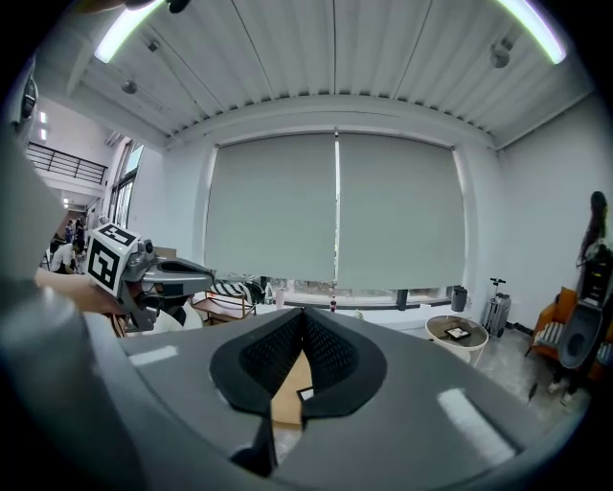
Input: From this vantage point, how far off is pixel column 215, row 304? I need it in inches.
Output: I'd estimate 55 inches.
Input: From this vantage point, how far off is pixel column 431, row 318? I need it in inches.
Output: I'd estimate 43 inches.
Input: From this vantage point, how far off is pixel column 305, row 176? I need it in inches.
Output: I'd estimate 63 inches.
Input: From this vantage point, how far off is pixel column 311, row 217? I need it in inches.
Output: I'd estimate 63 inches.
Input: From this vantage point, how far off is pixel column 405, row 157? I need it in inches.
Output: I'd estimate 57 inches.
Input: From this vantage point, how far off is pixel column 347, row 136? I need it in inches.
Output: I'd estimate 61 inches.
